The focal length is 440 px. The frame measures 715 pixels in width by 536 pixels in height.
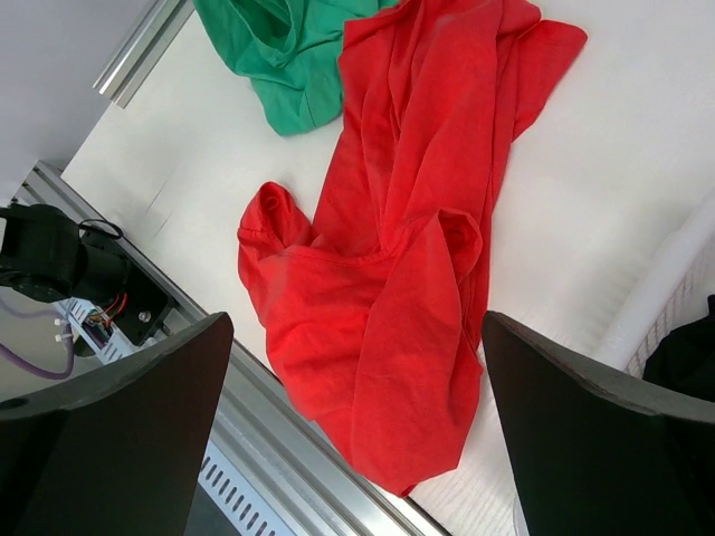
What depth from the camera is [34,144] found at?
672 millimetres

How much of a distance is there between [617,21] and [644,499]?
0.476 metres

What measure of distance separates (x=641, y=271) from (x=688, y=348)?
0.086m

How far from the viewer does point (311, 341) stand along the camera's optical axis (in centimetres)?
37.0

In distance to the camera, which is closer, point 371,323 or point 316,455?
point 371,323

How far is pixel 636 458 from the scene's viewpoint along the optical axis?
68mm

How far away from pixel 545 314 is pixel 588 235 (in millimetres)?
76

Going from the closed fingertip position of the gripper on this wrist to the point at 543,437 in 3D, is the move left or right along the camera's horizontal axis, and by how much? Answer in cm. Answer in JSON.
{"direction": "right", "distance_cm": 4.5}

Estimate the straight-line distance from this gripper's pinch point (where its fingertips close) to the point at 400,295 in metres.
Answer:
0.200

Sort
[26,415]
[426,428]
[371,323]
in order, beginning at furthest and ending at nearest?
[371,323] > [426,428] > [26,415]

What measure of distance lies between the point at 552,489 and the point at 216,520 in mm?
410

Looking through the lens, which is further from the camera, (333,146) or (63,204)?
(63,204)

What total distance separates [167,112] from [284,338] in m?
0.423

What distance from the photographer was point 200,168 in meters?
0.554

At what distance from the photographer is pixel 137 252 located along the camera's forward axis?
55.3cm

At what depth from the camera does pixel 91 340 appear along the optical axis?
54.4cm

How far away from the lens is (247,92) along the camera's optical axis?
559 mm

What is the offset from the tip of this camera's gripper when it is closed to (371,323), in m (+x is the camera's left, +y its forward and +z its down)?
(-0.011, 0.198, 0.022)

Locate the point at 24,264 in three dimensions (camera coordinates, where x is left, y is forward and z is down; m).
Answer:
(0.309, 0.398, -0.009)

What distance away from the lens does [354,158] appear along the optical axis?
45.5cm

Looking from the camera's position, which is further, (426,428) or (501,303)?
(501,303)

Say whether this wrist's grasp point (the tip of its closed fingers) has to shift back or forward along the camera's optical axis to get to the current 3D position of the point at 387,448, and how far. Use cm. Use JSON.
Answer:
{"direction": "forward", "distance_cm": 17.5}

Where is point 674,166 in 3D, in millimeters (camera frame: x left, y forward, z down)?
(-258, 353, -88)

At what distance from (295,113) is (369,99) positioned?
0.092m

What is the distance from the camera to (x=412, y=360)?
32.4 cm

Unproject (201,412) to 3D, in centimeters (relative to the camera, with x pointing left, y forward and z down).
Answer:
(4.5, 12.4, 4.0)

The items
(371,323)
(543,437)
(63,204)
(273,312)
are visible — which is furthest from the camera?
(63,204)
